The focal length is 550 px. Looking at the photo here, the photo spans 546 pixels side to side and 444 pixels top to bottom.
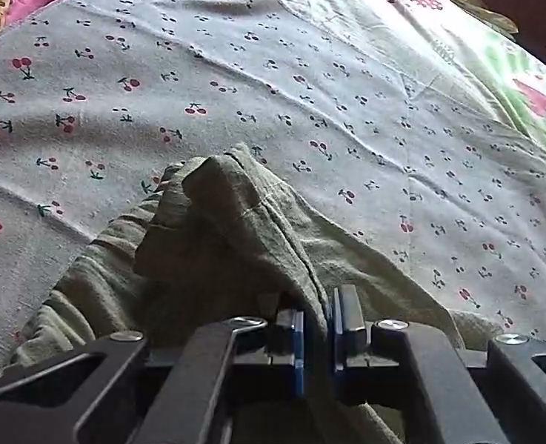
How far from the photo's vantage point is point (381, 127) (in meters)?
0.45

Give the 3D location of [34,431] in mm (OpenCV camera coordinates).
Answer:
(-33, 29, 67)

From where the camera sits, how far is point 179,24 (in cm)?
41.3

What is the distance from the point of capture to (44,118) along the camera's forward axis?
0.27 meters

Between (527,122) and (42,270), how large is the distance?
0.64m

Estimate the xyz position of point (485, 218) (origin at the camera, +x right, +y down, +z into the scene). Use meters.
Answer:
(0.175, -0.001, 0.434)

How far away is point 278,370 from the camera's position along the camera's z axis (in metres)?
0.10

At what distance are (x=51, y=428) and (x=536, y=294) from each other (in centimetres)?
39.2

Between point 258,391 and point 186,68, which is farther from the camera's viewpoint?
point 186,68

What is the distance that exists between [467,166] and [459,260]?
0.15m

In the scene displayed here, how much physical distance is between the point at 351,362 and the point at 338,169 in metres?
0.27

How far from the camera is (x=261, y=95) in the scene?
1.239ft

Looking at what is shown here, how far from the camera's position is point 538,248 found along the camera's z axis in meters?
0.45

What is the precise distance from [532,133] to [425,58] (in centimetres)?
17.7

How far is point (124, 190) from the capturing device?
26.8cm

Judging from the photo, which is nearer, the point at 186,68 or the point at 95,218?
the point at 95,218

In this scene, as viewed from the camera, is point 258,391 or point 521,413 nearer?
point 521,413

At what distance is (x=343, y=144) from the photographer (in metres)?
0.40

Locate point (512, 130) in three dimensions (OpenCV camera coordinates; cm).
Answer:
(26.5, -9.8, 56.6)

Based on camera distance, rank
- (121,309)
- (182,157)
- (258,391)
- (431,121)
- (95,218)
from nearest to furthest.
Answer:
(258,391)
(121,309)
(95,218)
(182,157)
(431,121)

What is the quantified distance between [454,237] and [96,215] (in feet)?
0.83

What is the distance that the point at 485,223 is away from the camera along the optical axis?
1.399ft

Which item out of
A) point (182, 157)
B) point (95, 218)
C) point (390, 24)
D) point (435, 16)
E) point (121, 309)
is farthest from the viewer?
point (435, 16)
